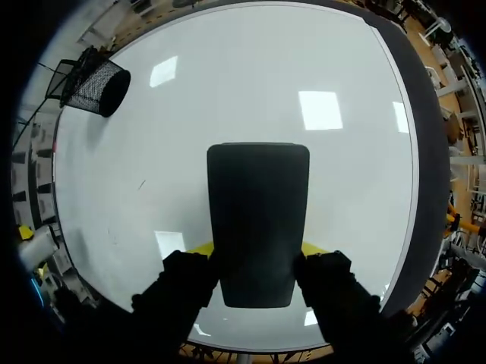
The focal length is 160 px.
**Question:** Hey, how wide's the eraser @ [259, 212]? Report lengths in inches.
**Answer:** Approximately 1.9 in.

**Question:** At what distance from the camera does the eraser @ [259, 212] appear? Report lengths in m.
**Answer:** Approximately 0.079 m.

